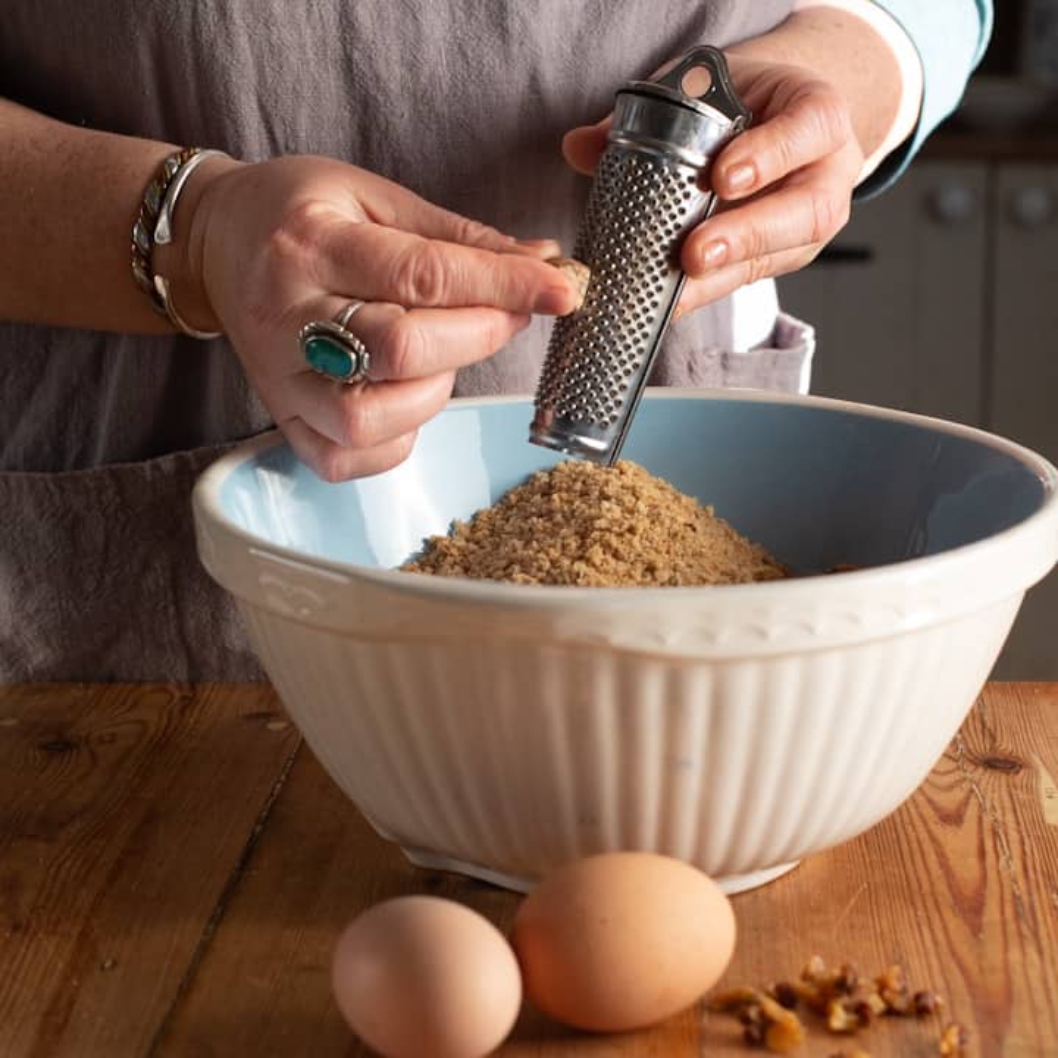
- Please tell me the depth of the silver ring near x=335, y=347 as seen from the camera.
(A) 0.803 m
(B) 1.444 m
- A
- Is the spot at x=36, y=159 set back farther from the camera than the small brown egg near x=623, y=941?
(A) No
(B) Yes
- B
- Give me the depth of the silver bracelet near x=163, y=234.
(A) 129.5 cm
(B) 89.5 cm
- B
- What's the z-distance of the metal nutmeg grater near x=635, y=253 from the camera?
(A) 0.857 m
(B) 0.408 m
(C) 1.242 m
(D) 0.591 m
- A
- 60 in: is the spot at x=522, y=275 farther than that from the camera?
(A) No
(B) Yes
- A
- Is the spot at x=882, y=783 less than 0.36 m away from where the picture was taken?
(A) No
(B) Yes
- A
